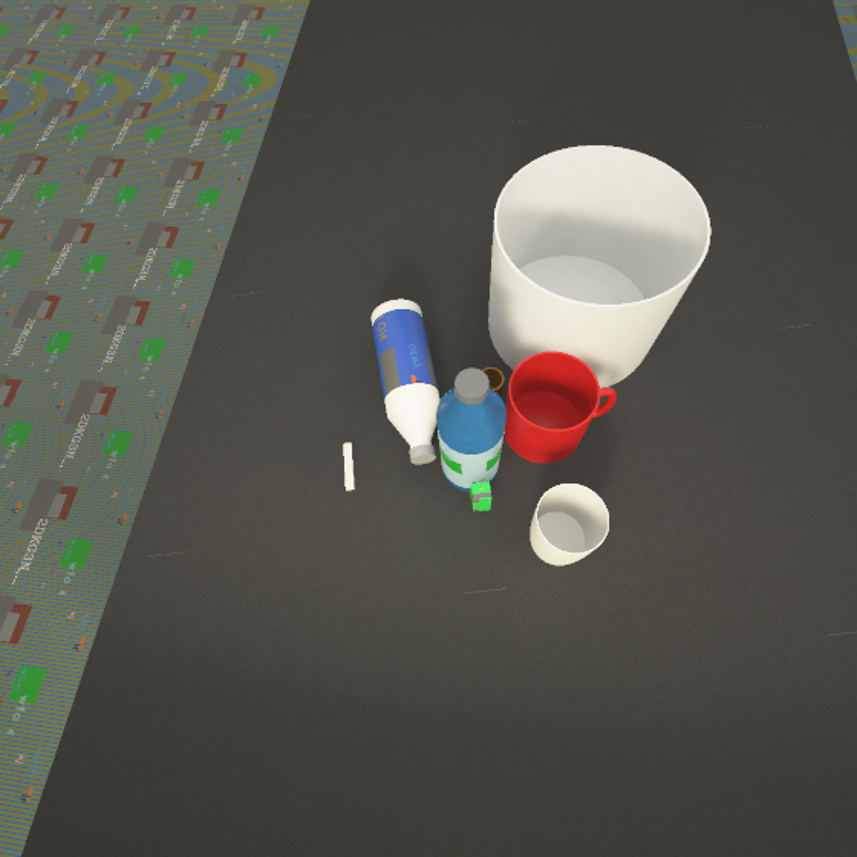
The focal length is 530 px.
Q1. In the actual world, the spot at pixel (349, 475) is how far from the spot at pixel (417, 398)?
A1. around 13.0 cm

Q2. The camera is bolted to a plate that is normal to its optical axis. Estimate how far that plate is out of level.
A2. around 24°

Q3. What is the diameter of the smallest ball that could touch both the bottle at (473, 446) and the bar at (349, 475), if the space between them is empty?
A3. around 11.1 cm

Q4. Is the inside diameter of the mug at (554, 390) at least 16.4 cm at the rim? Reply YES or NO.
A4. NO

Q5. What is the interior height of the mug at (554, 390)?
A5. around 9.1 cm

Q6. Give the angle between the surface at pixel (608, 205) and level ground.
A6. around 90°

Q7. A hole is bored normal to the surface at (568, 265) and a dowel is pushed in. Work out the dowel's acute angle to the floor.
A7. around 90°

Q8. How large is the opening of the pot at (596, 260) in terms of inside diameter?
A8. around 21.8 cm

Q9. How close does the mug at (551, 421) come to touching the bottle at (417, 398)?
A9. around 7.8 cm

